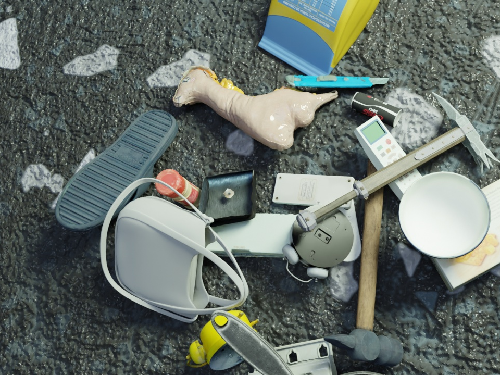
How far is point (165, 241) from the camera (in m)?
0.670
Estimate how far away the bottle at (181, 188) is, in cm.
78.1
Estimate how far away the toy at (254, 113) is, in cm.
83.7
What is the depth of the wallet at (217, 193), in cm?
77.9
